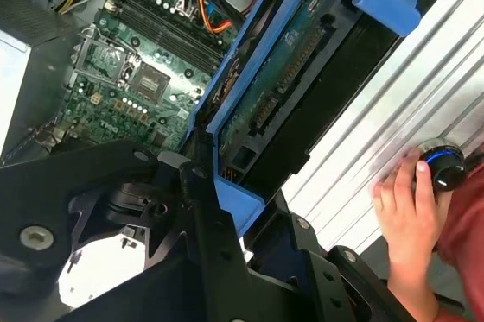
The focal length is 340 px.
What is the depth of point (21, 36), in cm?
29.7
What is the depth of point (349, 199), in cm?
55.0
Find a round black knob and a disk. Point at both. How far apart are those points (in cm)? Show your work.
Round black knob: pixel (442, 168), depth ≈ 45.7 cm
Disk: pixel (281, 91), depth ≈ 11.6 cm
Gap across the image ≈ 29.0 cm
Depth gap = 45.7 - 11.6 = 34.1 cm
Total distance = √(gap across the image² + depth gap²) = √(29.0² + 34.1²) = 44.8 cm
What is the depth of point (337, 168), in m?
0.522
